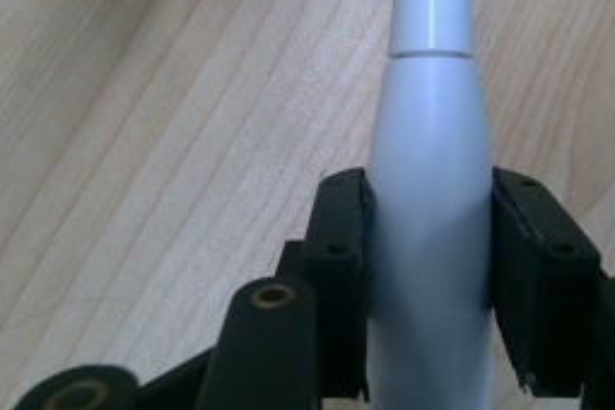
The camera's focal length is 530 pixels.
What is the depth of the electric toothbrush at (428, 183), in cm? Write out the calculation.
Physical size ≈ 2.2 cm
Edges: (370, 183), (490, 183)
Size in the image = 490 - 370 = 120 px
Depth = focal length × physical size / size in the image = 530 × 2.2 / 120 = 9.7 cm
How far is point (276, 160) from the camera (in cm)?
14.4
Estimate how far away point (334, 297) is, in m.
0.075
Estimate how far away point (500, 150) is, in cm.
14.5
